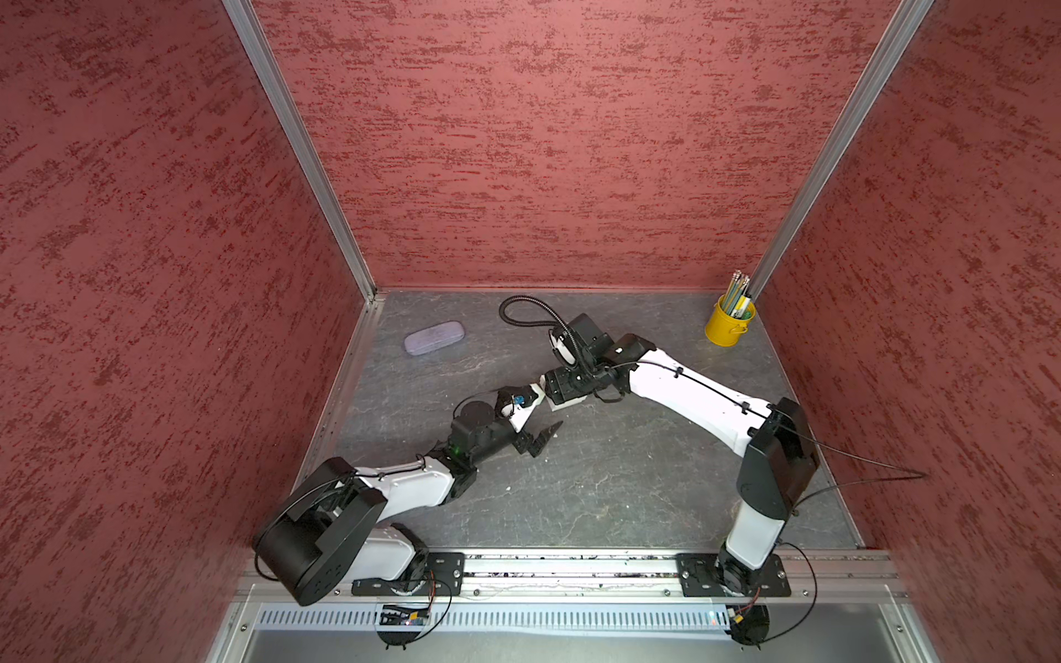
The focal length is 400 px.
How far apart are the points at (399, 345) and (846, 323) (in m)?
1.093
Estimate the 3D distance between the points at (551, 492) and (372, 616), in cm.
39.0
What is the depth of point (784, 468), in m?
0.463
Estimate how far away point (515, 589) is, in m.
0.744
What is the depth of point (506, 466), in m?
0.890
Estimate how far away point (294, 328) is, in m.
0.903
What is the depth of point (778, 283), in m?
1.158
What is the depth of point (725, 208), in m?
1.044
